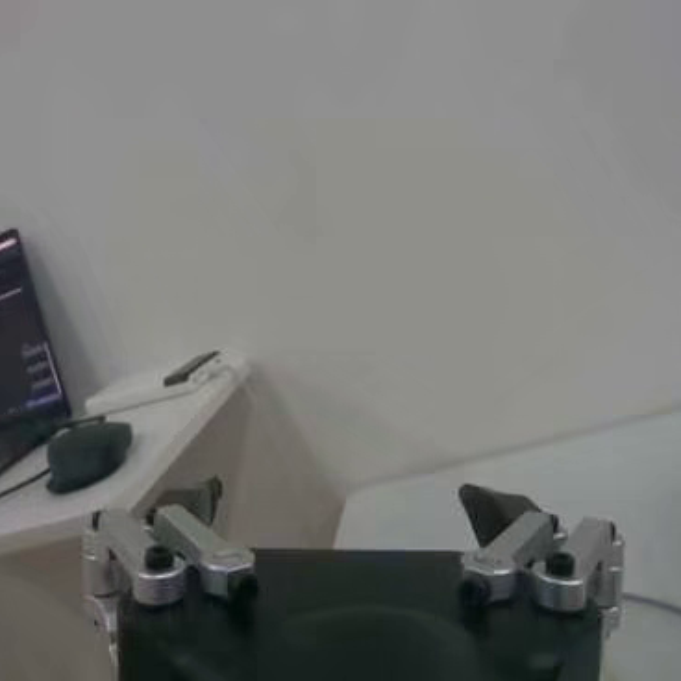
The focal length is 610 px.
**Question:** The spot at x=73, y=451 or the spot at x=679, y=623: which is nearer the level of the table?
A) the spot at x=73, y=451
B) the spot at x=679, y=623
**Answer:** B) the spot at x=679, y=623

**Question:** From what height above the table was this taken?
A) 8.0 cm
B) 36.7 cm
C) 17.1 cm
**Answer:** B) 36.7 cm

